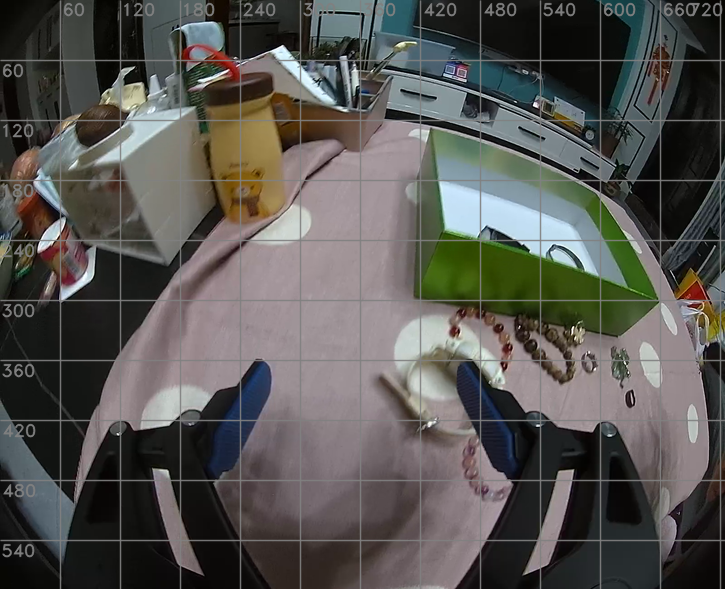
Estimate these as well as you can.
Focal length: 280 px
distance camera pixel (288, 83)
Around 24.4 cm
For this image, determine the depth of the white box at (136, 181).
Around 15.0 cm
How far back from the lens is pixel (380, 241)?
Around 26.4 cm
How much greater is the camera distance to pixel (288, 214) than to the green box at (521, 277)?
Around 8.4 cm
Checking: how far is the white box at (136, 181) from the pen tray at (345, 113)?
Around 27.9 cm
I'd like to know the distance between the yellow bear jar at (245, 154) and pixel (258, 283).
Around 11.3 cm
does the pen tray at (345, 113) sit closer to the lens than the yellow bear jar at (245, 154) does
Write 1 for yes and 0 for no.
0
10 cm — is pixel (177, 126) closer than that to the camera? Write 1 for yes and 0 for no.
0
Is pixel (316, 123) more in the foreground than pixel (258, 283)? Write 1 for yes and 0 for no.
0
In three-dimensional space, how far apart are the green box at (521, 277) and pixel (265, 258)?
Around 21.1 cm
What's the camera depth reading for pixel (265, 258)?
Around 23.3 cm
